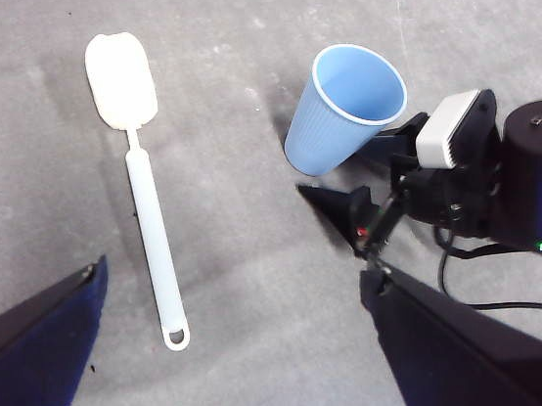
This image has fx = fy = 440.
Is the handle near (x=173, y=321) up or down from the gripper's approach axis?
Shift down.

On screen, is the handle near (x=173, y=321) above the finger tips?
No.

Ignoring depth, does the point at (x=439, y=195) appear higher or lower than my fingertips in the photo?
The point at (x=439, y=195) is higher in the photo.

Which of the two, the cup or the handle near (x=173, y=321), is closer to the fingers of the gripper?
The handle is nearest.

